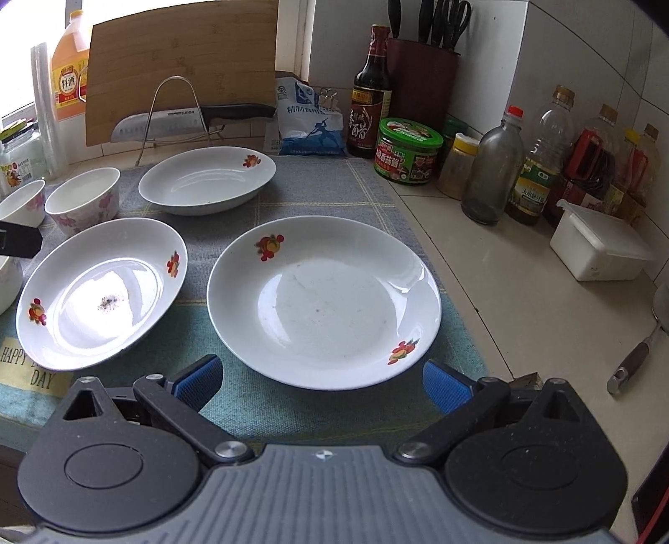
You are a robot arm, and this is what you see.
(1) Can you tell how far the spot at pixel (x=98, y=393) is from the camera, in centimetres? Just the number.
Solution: 6.8
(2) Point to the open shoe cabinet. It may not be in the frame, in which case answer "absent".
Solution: absent
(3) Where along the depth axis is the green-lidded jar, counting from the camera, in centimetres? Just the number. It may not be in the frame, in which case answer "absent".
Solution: 41.6
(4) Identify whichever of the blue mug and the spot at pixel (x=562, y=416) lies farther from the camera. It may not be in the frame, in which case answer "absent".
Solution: absent
